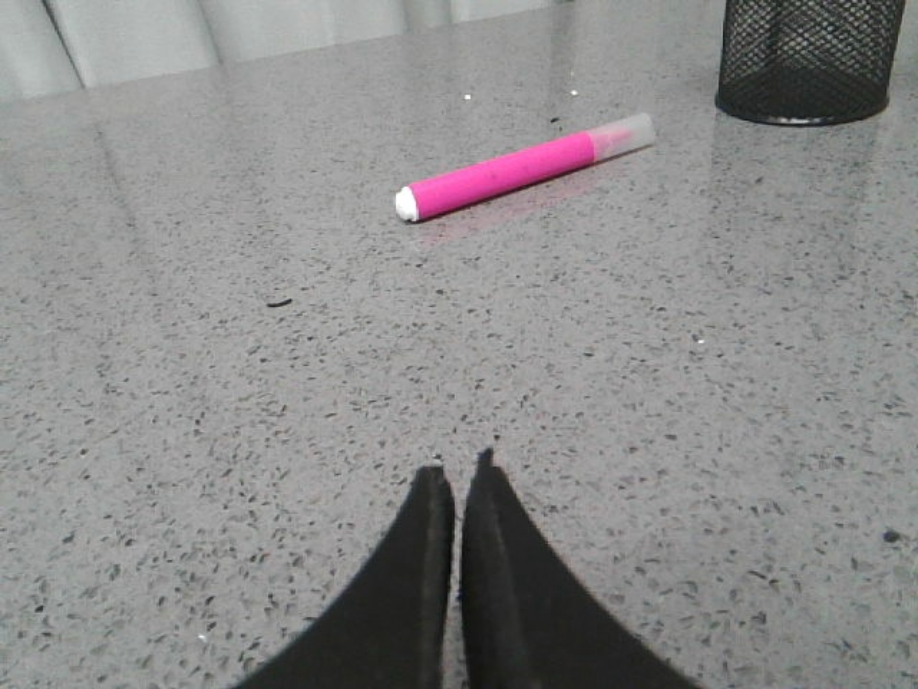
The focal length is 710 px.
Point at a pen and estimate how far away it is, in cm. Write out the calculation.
Position in the image: (524, 168)
Opposite edges: (519, 151), (530, 185)
Span in pixels = sqrt((530 - 519)**2 + (185 - 151)**2) = 36 px
Real span ~ 1.6 cm
Distance from the camera = focal length * real span / span in pixels = 710 * 1.6 / 36 = 31.6 cm
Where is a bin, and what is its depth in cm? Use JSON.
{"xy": [811, 59], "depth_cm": 33.2}
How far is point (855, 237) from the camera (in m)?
0.255
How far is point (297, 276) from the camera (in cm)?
27.8
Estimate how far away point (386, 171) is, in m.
0.360
